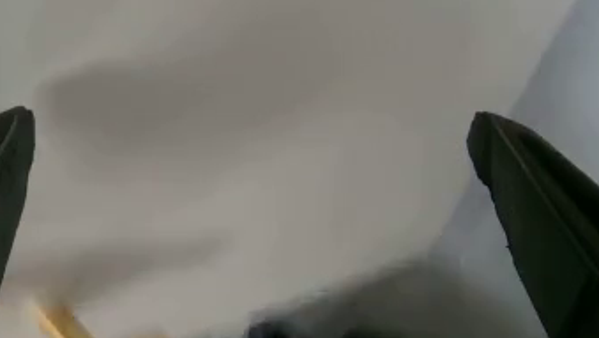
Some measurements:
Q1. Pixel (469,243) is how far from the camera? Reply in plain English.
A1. Close to 68.9 centimetres.

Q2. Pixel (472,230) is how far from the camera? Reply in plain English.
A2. Close to 68.7 centimetres.

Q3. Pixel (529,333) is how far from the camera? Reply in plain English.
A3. Close to 67.4 centimetres.

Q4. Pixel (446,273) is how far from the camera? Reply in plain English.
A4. Close to 70.5 centimetres.

